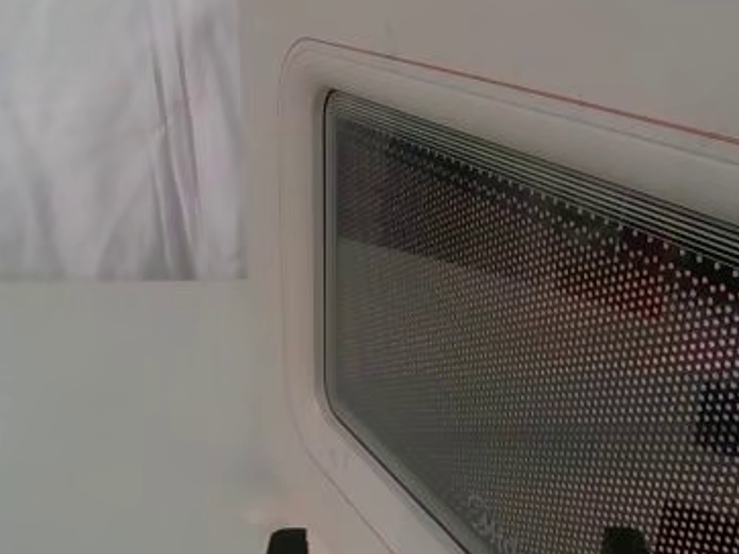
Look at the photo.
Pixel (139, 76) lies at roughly 25.3 inches from the camera.
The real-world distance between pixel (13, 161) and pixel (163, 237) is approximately 5.2 inches.
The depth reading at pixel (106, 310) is 22.7 inches.
